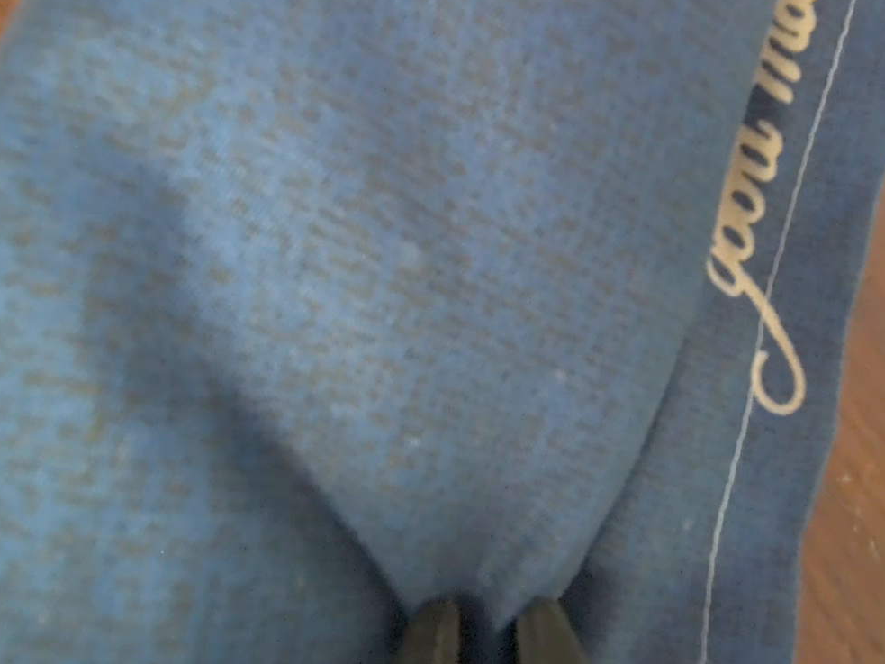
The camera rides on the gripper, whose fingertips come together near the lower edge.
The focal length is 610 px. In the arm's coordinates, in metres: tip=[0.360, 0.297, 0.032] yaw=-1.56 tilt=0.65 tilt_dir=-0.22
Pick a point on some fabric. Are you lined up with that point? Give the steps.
Fabric: at (321, 355)
Spot straight below the gripper: (444, 635)
Gap right in the image: about -0.020 m
Gap up in the image: about 0.039 m
Image right, in the arm's axes = (cos(yaw), sin(yaw)) = (cos(-1.56), sin(-1.56)) = (0.011, -1.000)
Image up, in the arm's axes = (-sin(yaw), cos(yaw)) = (1.000, 0.011)
Move = gap right * image right + gap up * image up = -0.020 * (0.011, -1.000) + 0.039 * (1.000, 0.011) = (0.039, 0.020) m
Goal = tip + move = (0.360, 0.297) + (0.039, 0.020) = (0.399, 0.317) m
Length of the move = sqrt(0.039^2 + 0.020^2) = 0.044 m
Lined up (within 0.02 m)? 0.044 >= 0.02, so no
